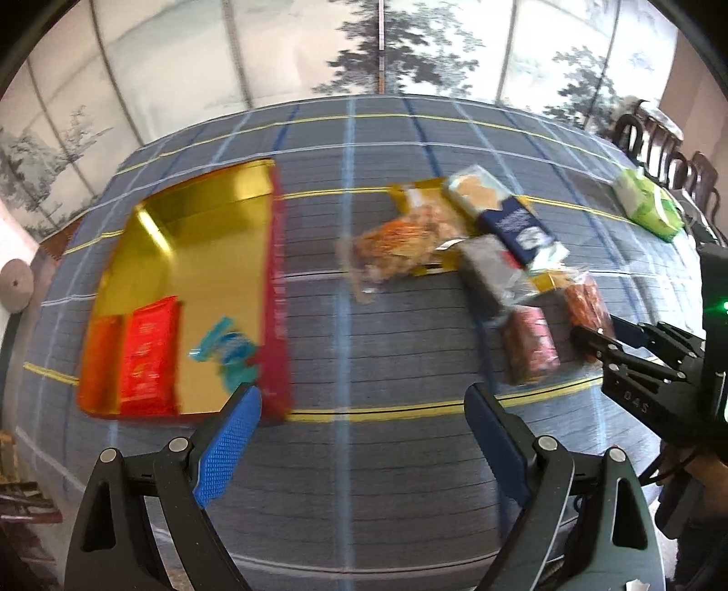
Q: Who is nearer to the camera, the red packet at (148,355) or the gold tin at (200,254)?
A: The red packet
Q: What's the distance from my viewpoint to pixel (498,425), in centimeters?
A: ~7.7 cm
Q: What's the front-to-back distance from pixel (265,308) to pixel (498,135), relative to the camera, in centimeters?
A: ~20.3 cm
